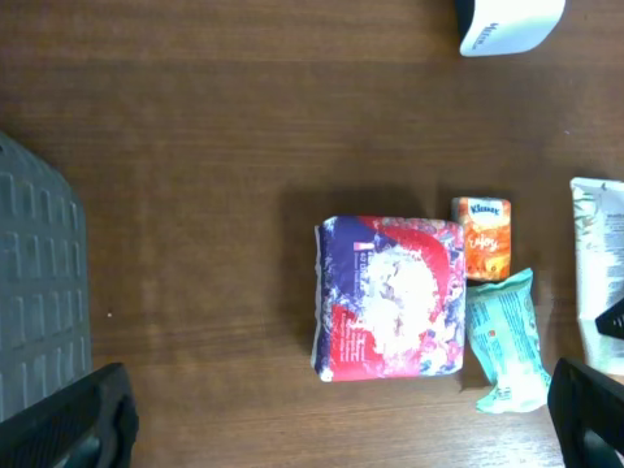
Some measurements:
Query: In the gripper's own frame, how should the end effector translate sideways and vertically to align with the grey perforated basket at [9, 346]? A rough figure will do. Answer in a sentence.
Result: Go 187 mm to the left and 87 mm down.
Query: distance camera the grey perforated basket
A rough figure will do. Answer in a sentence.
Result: Its depth is about 234 mm.
